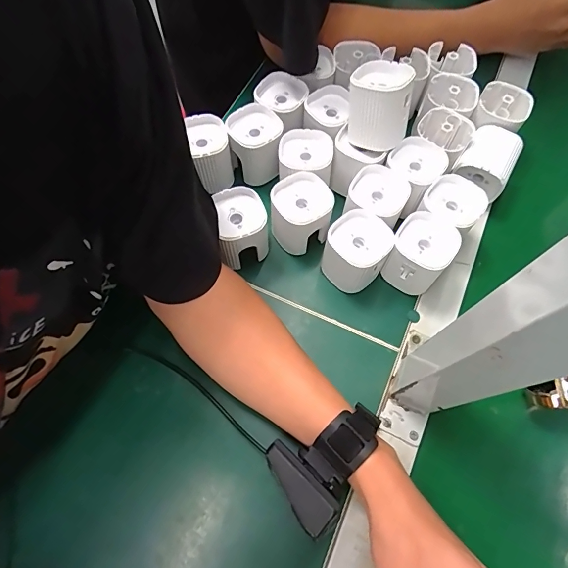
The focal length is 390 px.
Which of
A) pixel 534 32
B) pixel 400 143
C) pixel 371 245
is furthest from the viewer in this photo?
pixel 534 32

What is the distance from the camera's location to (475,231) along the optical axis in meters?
0.434

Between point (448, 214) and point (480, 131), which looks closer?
point (448, 214)

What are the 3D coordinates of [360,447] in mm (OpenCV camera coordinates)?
(55, 117, 284)

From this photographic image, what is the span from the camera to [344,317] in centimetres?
39.4

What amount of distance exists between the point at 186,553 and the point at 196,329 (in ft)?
0.580

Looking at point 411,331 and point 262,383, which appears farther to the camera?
point 411,331

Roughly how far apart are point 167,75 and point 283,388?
229 mm

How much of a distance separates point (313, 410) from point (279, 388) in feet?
0.102

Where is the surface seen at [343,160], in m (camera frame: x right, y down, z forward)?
(0.060, -0.127, 0.403)

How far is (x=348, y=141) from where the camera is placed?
16.24 inches

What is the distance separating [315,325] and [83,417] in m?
0.236

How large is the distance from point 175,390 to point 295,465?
0.137m

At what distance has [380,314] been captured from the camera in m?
0.395

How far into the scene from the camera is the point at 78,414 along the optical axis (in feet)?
1.213

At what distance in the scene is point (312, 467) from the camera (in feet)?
0.975

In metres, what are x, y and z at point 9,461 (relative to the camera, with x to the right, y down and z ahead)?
(-0.237, 0.153, 0.340)

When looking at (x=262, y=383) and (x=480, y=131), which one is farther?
(x=480, y=131)

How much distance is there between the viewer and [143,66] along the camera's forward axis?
209 millimetres

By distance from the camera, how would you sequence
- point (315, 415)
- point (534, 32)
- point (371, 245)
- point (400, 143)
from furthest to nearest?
point (534, 32) > point (400, 143) > point (371, 245) > point (315, 415)

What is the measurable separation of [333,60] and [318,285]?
0.266 metres

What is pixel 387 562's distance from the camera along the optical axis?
26.1 cm

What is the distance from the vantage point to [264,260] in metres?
0.419
